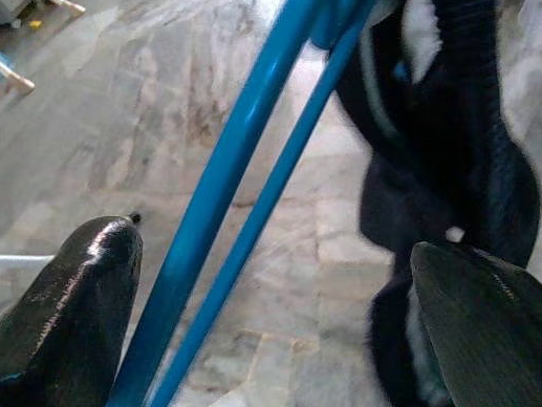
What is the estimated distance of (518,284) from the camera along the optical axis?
0.072 metres

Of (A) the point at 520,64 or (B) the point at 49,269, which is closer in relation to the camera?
(B) the point at 49,269

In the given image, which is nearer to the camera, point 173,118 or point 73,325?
point 73,325

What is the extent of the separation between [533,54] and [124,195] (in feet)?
3.491

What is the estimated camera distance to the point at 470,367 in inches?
3.08

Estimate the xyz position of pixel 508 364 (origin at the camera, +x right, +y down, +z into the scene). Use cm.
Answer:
(3.7, 2.5, 6.7)

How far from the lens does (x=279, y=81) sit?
7.9 cm

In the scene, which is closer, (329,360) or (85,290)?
(85,290)

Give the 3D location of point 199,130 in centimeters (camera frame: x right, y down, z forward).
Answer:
(-20.2, -20.6, 121.2)

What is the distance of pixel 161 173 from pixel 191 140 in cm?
13.0

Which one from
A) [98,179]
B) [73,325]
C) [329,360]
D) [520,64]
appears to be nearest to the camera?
[73,325]

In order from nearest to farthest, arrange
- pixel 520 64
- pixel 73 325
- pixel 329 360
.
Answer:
pixel 73 325 → pixel 329 360 → pixel 520 64

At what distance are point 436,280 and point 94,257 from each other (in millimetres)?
68

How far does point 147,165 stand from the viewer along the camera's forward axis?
1185 mm

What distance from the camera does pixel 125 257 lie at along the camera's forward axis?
8.1 cm

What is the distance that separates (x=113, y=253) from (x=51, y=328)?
0.021 metres

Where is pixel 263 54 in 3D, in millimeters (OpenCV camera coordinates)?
(-1, -27, 79)

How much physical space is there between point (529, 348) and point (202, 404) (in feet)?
2.604

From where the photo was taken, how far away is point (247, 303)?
0.855 metres

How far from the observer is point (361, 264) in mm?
844

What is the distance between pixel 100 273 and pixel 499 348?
67mm

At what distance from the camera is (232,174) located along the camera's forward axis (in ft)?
0.255

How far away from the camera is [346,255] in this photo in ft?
2.837
